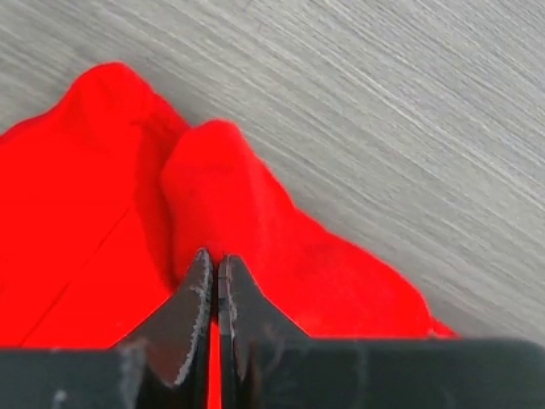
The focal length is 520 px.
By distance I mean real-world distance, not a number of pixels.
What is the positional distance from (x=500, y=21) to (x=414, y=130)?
106 mm

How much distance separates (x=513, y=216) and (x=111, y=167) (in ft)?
0.957

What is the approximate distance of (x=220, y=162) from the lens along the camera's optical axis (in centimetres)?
28.0

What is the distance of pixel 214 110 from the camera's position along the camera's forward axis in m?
0.313

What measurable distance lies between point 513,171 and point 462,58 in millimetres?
92

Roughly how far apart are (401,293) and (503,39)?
19.9 centimetres

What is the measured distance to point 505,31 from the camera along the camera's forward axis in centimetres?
38.5

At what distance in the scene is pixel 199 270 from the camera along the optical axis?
0.129 metres

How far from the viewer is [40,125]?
273 millimetres

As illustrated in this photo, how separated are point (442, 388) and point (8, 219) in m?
0.279

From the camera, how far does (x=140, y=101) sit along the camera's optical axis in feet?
0.932

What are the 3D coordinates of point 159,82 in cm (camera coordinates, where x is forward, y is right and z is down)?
(30.0, -6.6, -7.1)

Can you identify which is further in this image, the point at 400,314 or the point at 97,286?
the point at 400,314

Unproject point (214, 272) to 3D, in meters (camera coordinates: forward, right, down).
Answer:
(0.133, -0.015, 0.017)

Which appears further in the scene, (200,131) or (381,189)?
(381,189)

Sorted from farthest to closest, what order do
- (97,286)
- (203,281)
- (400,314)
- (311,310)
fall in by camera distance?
(400,314), (311,310), (97,286), (203,281)

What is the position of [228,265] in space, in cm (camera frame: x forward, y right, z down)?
(13.6, -1.2, 1.6)

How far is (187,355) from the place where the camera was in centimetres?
7.8

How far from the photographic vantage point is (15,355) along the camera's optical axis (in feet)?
0.107

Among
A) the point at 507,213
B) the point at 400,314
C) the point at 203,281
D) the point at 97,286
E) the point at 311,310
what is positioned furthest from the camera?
the point at 507,213

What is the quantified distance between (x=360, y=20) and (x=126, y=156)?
0.585 feet

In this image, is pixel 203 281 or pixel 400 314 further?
pixel 400 314

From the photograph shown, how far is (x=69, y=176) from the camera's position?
10.88 inches
